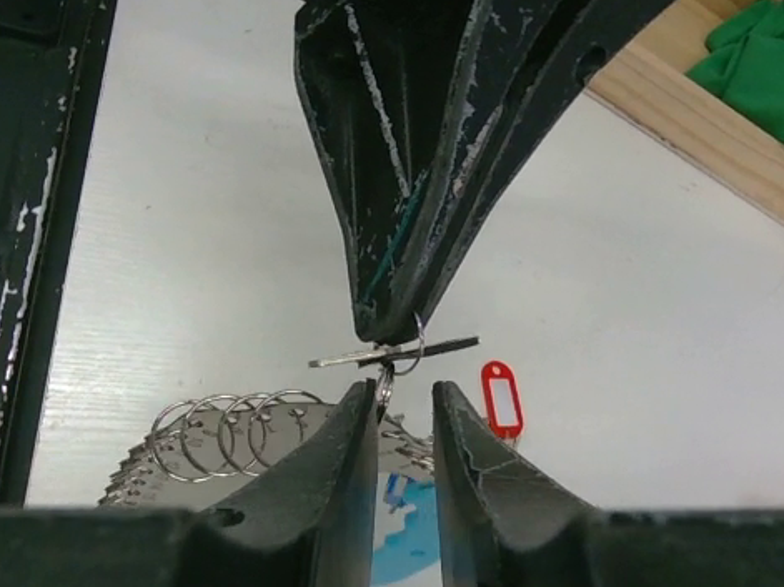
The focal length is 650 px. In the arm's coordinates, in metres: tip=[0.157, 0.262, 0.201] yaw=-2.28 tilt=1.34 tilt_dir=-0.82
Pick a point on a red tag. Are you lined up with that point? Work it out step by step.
Red tag: at (498, 376)
Where the gripper would land if lowered vertically: (244, 509)
Gap right in the image ~ 0.143 m
Gap up in the image ~ 0.086 m
Image right, in the arm's axes = (cos(yaw), sin(yaw)) = (cos(-2.28), sin(-2.28)) = (-0.651, -0.759)
Image up, in the arm's axes = (-sin(yaw), cos(yaw)) = (0.759, -0.651)
Move = gap right * image right + gap up * image up = 0.143 * (-0.651, -0.759) + 0.086 * (0.759, -0.651) = (-0.028, -0.165) m
Goal = tip + move = (0.157, 0.262) + (-0.028, -0.165) = (0.129, 0.097) m
Length of the move = sqrt((-0.028)**2 + (-0.165)**2) = 0.167 m
Lined up (within 0.02 m)? 0.167 >= 0.02, so no
